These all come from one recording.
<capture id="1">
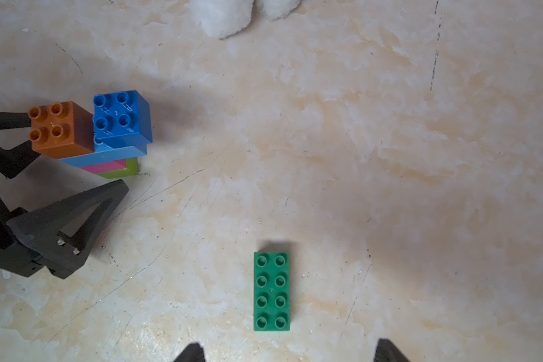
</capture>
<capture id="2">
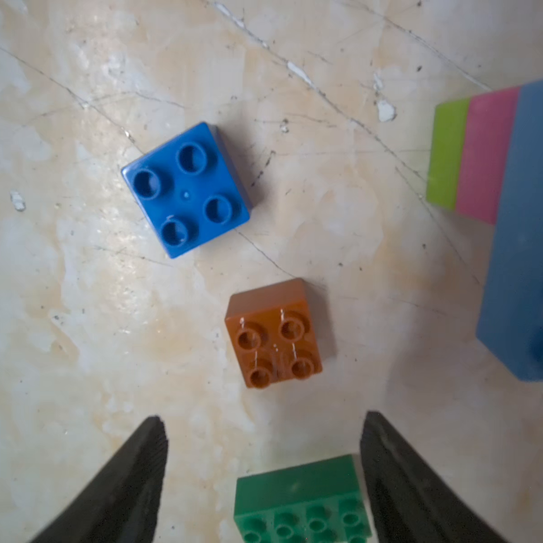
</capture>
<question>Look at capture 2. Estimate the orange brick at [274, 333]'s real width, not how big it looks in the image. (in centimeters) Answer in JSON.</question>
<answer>{"estimate_cm": 3.1}</answer>
